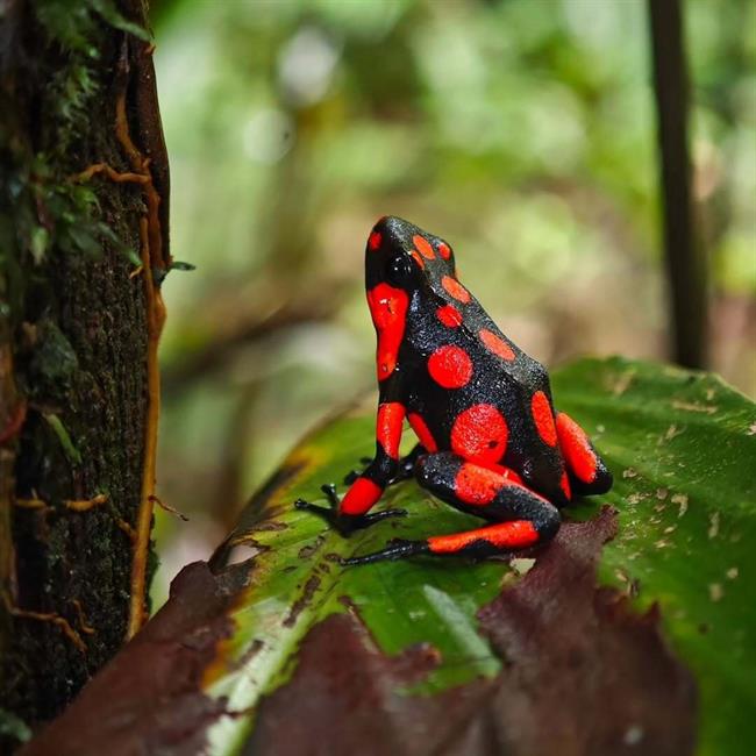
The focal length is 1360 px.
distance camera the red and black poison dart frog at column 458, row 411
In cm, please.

13.4

